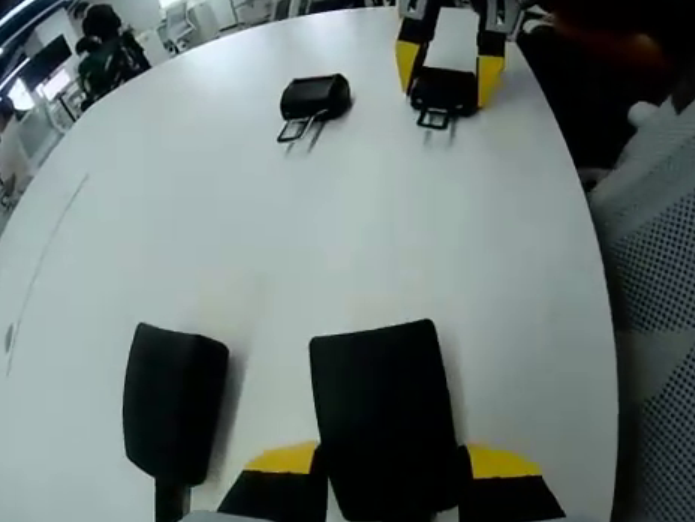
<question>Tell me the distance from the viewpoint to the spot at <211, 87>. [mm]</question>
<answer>About 336mm.</answer>
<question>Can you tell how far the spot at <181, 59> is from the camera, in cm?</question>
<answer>About 48cm.</answer>
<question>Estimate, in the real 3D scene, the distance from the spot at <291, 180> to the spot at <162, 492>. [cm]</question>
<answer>About 20cm.</answer>
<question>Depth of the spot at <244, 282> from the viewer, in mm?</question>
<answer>About 174mm.</answer>
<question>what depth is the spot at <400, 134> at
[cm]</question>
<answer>About 22cm.</answer>
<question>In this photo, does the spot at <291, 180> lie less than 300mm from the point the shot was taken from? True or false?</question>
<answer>True.</answer>
